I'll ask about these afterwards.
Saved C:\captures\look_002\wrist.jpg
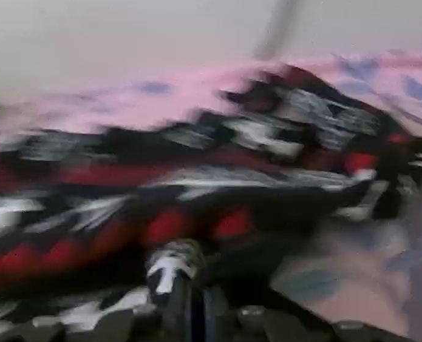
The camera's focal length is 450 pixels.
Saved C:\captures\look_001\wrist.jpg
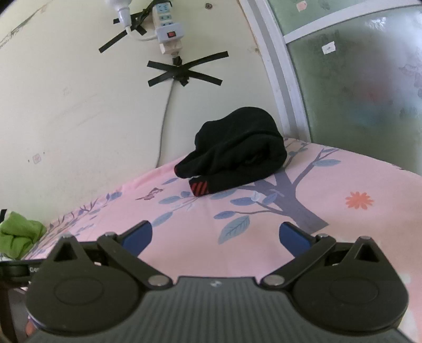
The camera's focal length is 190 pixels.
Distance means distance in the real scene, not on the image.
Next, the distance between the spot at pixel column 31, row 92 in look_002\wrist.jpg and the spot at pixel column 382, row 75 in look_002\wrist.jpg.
I get 512 mm.
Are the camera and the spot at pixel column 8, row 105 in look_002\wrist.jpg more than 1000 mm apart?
Nope.
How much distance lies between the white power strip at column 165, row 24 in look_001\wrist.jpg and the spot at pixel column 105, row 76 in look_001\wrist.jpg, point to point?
approx 214 mm
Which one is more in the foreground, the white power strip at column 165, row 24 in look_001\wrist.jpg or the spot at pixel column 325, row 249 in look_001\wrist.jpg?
The nearer one is the spot at pixel column 325, row 249 in look_001\wrist.jpg.
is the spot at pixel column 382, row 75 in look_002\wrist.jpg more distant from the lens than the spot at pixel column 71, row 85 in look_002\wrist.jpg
Nope.
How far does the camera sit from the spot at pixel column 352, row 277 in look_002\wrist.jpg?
Looks like 228 mm.
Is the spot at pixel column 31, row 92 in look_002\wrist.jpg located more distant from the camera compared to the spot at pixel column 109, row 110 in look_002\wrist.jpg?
Yep.
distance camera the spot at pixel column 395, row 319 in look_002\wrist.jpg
It's about 197 mm away.
